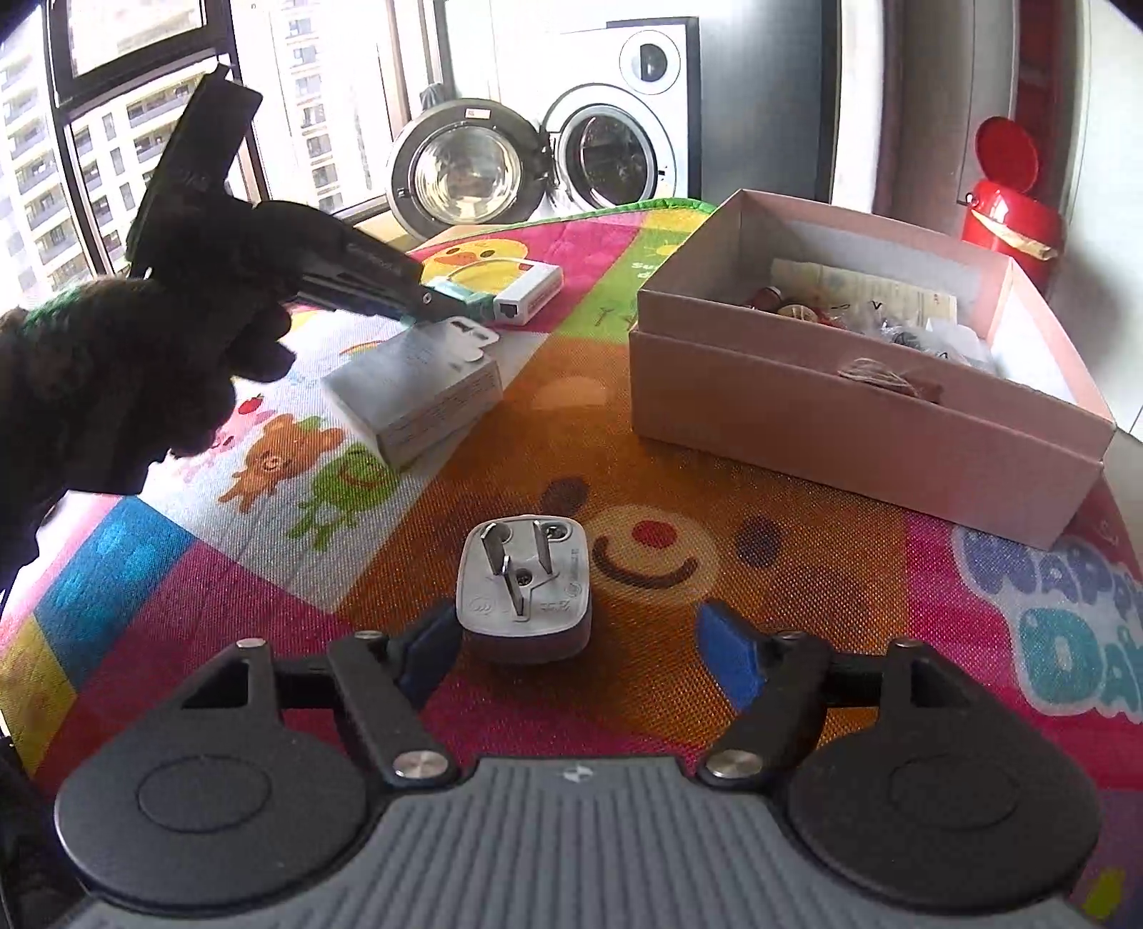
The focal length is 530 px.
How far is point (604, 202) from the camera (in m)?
1.49
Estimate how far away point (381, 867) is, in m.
0.04
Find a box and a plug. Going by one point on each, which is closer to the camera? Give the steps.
Box: pixel (858, 399), depth ≈ 17.0 cm
Plug: pixel (526, 589), depth ≈ 13.9 cm
Compare the depths: 13.9 < 17.0
Answer: plug
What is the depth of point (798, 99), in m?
0.88
